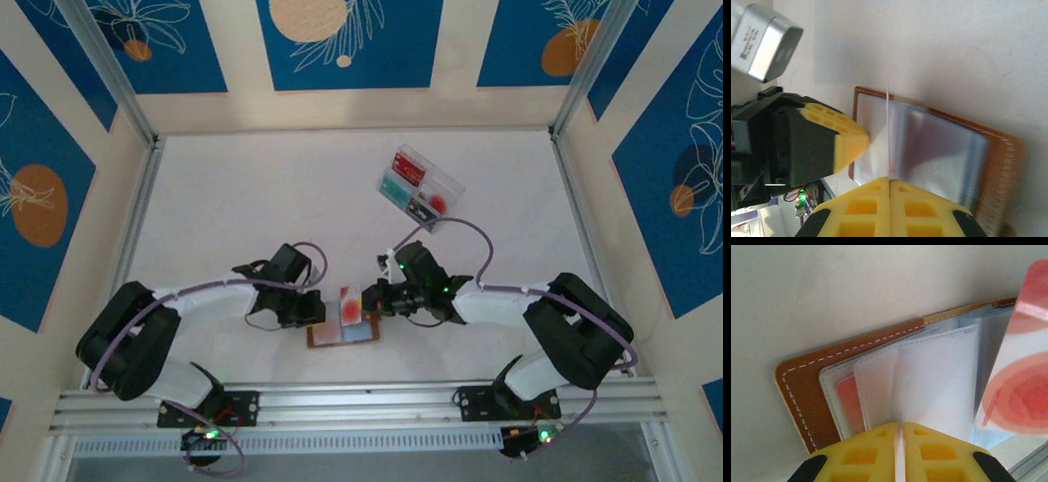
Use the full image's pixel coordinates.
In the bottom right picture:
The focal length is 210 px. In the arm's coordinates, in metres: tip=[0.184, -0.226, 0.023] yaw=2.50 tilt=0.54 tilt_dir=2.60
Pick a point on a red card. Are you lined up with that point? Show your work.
Red card: pixel (852, 403)
Spot straight below the gripper: (888, 419)
Gap right in the picture ≈ -0.019 m
Gap up in the picture ≈ 0.022 m
Picture right, in the arm's axes = (cos(yaw), sin(yaw)) = (cos(2.50), sin(2.50)) = (-0.801, 0.598)
Picture up, in the arm's axes = (-sin(yaw), cos(yaw)) = (-0.598, -0.801)
Move = gap right * picture right + gap up * picture up = -0.019 * (-0.801, 0.598) + 0.022 * (-0.598, -0.801) = (0.002, -0.029) m
Target = tip + move = (0.184, -0.226) + (0.002, -0.029) = (0.186, -0.255) m
Distance to move = sqrt(0.002^2 + (-0.029)^2) = 0.029 m
Lined up (within 0.02 m)? 0.029 >= 0.02, so no
